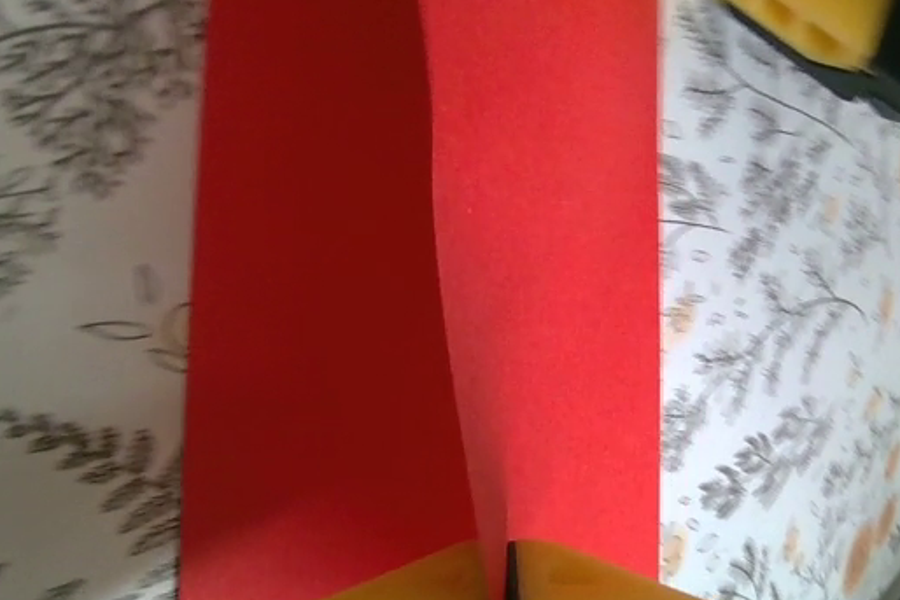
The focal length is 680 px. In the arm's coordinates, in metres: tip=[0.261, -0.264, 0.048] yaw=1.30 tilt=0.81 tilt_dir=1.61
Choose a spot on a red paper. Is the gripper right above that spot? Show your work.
Red paper: at (331, 467)
Going straight down, the gripper lands at: (376, 494)
Gap right in the image: about -0.008 m
Gap up in the image: about 0.006 m
Image right, in the arm's axes = (cos(yaw), sin(yaw)) = (cos(1.30), sin(1.30)) = (0.267, 0.964)
Image up, in the arm's axes = (-sin(yaw), cos(yaw)) = (-0.964, 0.267)
Move = gap right * image right + gap up * image up = -0.008 * (0.267, 0.964) + 0.006 * (-0.964, 0.267) = (-0.008, -0.006) m
Goal = tip + move = (0.261, -0.264) + (-0.008, -0.006) = (0.253, -0.270) m
Length of the move = sqrt((-0.008)^2 + (-0.006)^2) = 0.010 m
Lined up (within 0.02 m)? 0.010 < 0.02, so yes
